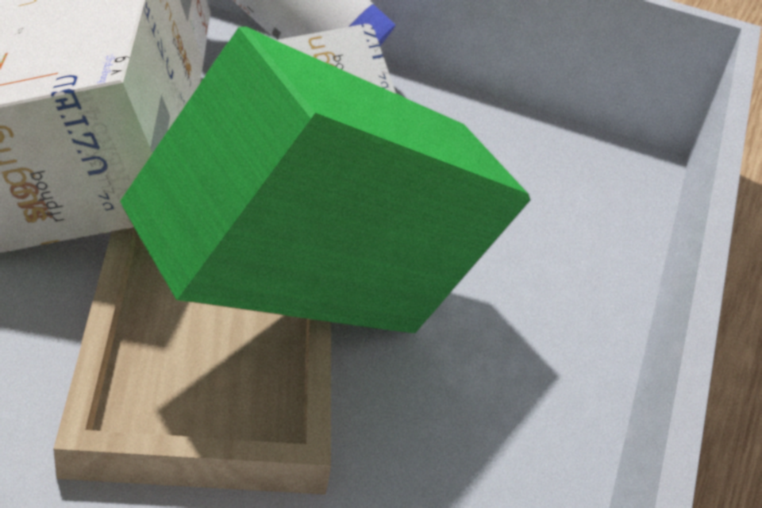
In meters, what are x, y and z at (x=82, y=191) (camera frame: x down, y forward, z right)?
(-0.022, 0.354, -0.106)

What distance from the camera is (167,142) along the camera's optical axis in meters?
0.302

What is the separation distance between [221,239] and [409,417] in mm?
105

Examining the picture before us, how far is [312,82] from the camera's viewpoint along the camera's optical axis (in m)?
0.288

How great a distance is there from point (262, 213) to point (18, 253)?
144 mm

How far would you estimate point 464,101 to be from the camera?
51.9 centimetres

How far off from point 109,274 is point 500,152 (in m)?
0.210

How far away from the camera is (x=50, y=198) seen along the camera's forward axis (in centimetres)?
35.5

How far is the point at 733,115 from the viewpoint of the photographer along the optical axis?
1.307ft

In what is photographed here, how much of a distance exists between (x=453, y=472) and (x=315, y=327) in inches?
2.75

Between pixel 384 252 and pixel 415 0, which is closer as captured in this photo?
pixel 384 252

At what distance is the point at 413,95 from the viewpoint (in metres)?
0.516

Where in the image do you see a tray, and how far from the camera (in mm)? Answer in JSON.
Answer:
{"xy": [194, 390], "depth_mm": 337}

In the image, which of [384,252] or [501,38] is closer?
[384,252]

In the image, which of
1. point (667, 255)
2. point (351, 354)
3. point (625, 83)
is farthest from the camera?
point (625, 83)

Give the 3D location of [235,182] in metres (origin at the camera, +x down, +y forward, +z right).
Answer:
(-0.020, 0.280, -0.041)

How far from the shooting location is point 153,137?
1.149ft

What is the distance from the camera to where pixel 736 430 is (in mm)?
369
